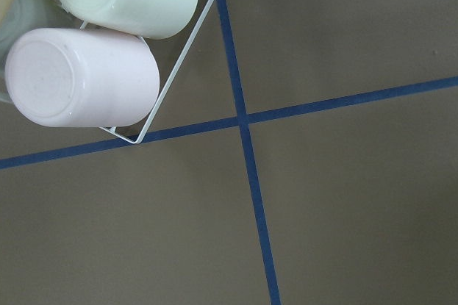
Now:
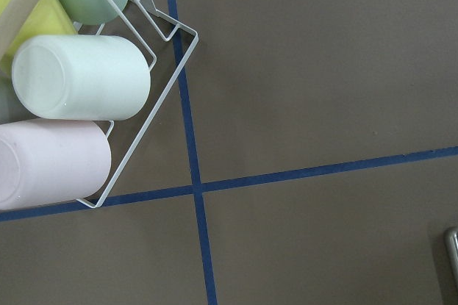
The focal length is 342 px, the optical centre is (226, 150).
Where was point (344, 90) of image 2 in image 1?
[401, 6]
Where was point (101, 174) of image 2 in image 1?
[151, 95]
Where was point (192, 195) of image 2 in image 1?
[237, 128]
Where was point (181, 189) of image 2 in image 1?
[225, 122]
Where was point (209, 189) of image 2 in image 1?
[255, 121]
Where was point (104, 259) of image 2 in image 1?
[148, 197]
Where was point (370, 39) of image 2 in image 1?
out of view
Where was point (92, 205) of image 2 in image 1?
[133, 141]
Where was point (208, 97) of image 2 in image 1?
[250, 19]
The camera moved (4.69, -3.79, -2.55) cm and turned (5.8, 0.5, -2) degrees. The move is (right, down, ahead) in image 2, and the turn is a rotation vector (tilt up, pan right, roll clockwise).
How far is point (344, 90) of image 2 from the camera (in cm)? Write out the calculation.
Match in image 1: (401, 6)
Lens distortion: small
Without the rotation = (401, 6) rotated by (-5.8, -0.5, 2) degrees = (395, 52)
Shift in x = 395 - 344 = 51 px
Pixels from centre = 395 - 226 = 169 px
Depth = (focal length · move right - pixels from centre · move ahead) / shift = (342 · 4.69 - 169 · (-2.55)) / 51 = (1603.98 - (-430.95)) / 51 = 2034.93 / 51 = 39.9 cm
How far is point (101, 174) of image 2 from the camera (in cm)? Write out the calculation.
Match in image 1: (151, 95)
Lens distortion: small
Without the rotation = (151, 95) rotated by (-5.8, -0.5, 2) degrees = (150, 127)
Shift in x = 150 - 101 = 49 px
Pixels from centre = 150 - 226 = -76 px
Depth = (focal length · move right - pixels from centre · move ahead) / shift = (342 · 4.69 - (-76) · (-2.55)) / 49 = (1603.98 - 193.8) / 49 = 1410.18 / 49 = 28.8 cm
